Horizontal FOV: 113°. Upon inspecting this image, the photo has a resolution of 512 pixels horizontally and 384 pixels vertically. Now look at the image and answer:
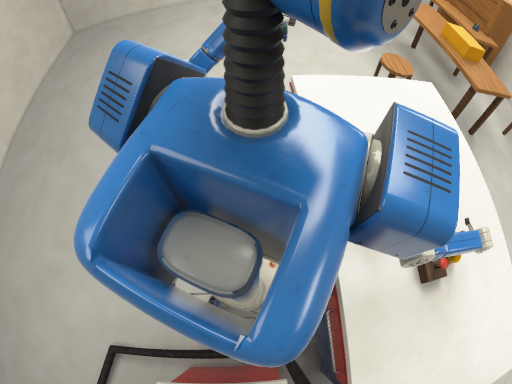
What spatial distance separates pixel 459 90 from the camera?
8.767ft

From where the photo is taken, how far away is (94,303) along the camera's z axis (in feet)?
5.33

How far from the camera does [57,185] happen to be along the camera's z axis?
2.09 m

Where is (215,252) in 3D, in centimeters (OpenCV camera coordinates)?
(-5.2, 7.8, 32.5)

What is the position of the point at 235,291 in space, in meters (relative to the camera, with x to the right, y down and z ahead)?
(-0.025, 0.123, 0.305)

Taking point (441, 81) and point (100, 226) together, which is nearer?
point (100, 226)

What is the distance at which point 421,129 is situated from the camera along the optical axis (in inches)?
10.80

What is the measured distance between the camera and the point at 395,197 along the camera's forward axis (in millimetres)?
246

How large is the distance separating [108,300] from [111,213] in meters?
1.88

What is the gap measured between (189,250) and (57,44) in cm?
532.8

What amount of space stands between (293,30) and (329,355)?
3684 millimetres

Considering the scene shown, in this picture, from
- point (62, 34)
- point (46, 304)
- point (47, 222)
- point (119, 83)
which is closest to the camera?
point (119, 83)

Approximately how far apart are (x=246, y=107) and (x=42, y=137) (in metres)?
3.43

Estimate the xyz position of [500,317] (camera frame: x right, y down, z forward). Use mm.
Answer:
(1129, 580, 714)

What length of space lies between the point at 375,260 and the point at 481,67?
262.2cm

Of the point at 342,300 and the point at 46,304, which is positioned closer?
the point at 342,300

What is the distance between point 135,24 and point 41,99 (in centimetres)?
198.1

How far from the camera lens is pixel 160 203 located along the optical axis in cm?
34.8

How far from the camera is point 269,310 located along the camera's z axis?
0.673ft

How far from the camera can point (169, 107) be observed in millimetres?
307

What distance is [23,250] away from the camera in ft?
5.85

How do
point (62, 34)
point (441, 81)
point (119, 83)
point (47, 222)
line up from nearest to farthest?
point (119, 83)
point (47, 222)
point (441, 81)
point (62, 34)

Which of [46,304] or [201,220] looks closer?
[201,220]
